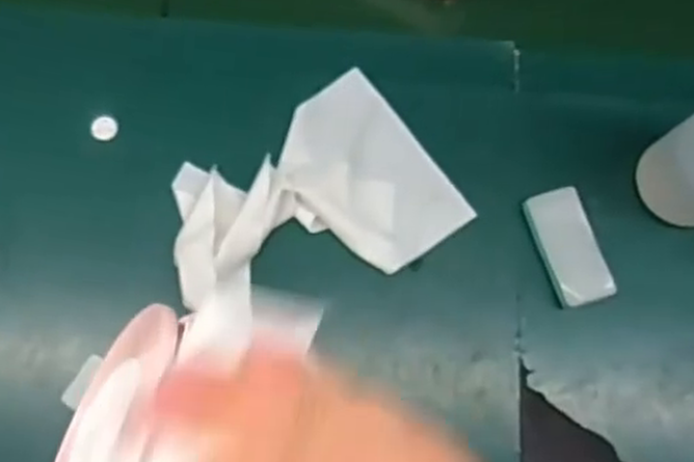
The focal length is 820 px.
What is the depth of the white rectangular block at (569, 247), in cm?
64.5
